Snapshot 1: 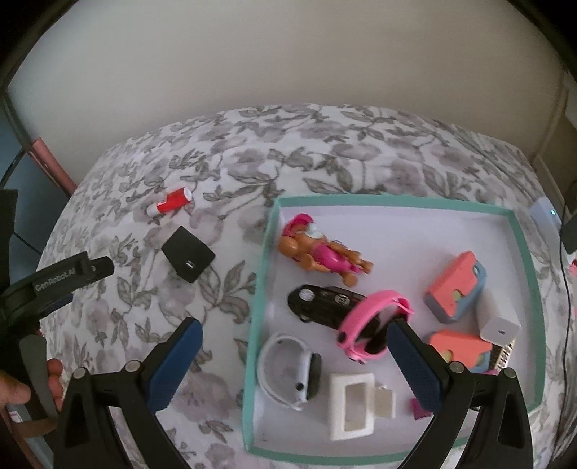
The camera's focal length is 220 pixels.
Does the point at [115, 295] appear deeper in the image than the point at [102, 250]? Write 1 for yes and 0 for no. 0
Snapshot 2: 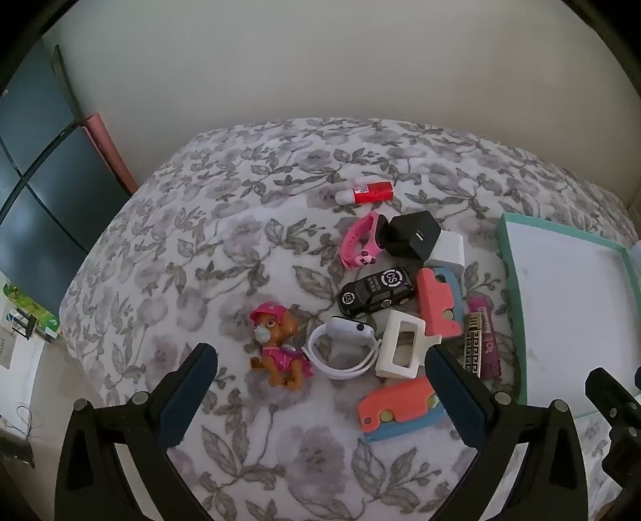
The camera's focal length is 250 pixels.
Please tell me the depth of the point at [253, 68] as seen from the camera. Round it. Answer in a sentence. Looking through the camera, the point at [253, 68] is about 0.44 m away.
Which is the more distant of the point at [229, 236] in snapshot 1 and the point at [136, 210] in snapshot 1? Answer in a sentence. Comparing the point at [229, 236] in snapshot 1 with the point at [136, 210] in snapshot 1, the object at greater depth is the point at [136, 210] in snapshot 1.
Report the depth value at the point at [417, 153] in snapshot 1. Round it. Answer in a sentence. The scene depth at the point at [417, 153] in snapshot 1 is 0.26 m.
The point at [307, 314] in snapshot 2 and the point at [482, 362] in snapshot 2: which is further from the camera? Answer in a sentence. Between the point at [482, 362] in snapshot 2 and the point at [307, 314] in snapshot 2, the one that lies farther from the camera is the point at [307, 314] in snapshot 2.
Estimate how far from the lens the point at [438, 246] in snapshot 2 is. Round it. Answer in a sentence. The camera is separated from the point at [438, 246] in snapshot 2 by 0.22 m.
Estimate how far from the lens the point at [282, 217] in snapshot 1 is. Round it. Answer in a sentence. From where the picture was taken, the point at [282, 217] in snapshot 1 is about 0.22 m away.
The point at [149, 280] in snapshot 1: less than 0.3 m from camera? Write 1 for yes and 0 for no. 1
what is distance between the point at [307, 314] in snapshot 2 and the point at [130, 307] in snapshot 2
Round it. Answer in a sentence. The distance of the point at [307, 314] in snapshot 2 from the point at [130, 307] in snapshot 2 is about 0.28 m.
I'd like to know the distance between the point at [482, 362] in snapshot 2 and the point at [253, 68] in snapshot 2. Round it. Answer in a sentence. The 3D distance between the point at [482, 362] in snapshot 2 and the point at [253, 68] in snapshot 2 comes to 0.73 m.
